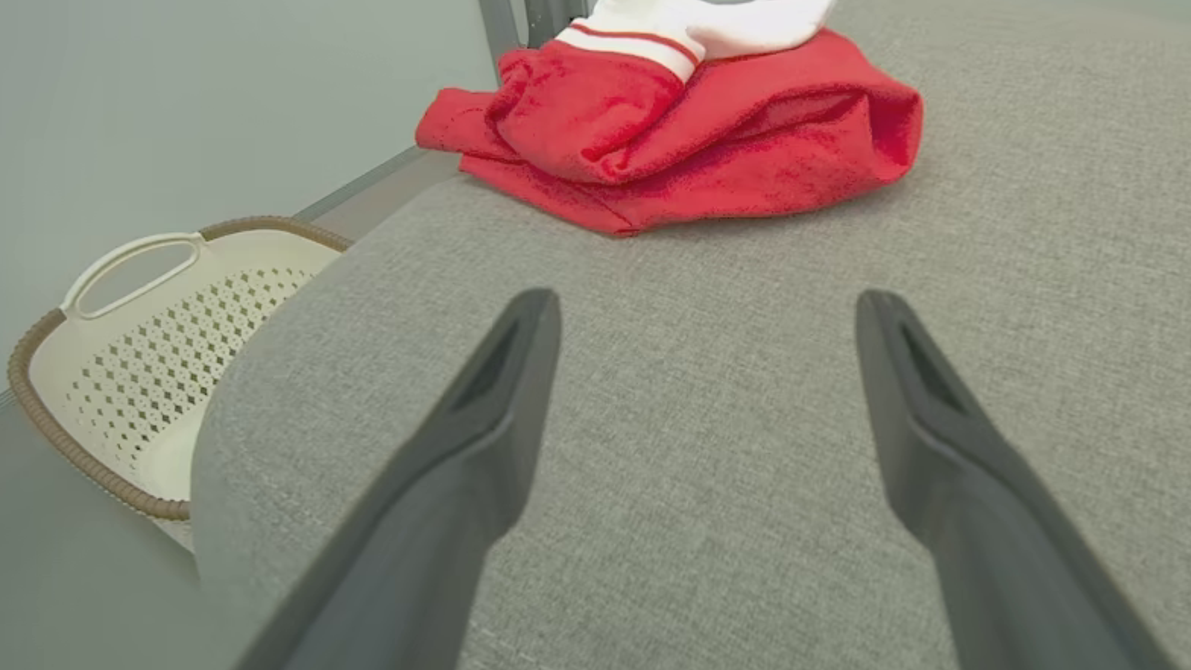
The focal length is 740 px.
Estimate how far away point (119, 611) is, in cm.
43.7
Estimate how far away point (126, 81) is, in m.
0.556
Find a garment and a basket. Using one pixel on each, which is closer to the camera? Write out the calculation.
Garment: at (702, 131), depth ≈ 24.9 cm
Basket: at (157, 342), depth ≈ 55.0 cm
Compare the depths: 24.9 < 55.0
Closer to the camera: garment
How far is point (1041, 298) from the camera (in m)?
0.224
